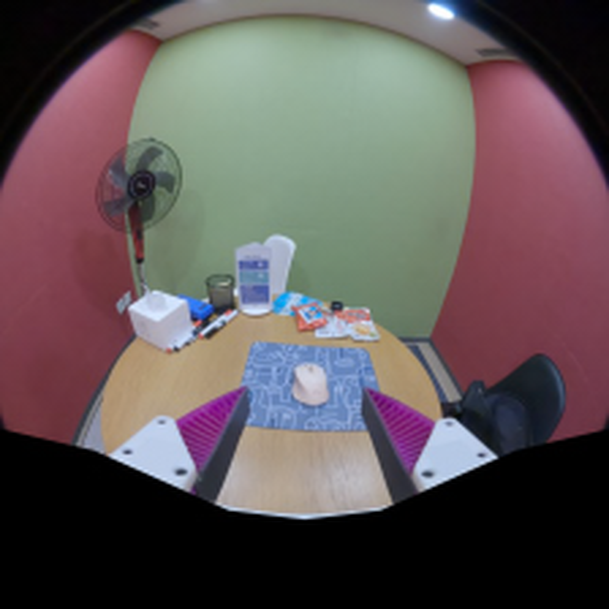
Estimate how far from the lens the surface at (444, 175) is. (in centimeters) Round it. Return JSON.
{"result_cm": 121}

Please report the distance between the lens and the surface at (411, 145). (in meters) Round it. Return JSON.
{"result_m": 1.12}

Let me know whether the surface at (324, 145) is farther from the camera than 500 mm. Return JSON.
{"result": true}

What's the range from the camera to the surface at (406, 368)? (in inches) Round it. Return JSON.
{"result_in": 22}

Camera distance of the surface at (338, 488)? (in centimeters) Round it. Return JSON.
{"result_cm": 29}

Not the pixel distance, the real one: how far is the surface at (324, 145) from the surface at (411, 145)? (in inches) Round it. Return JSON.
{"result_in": 22}

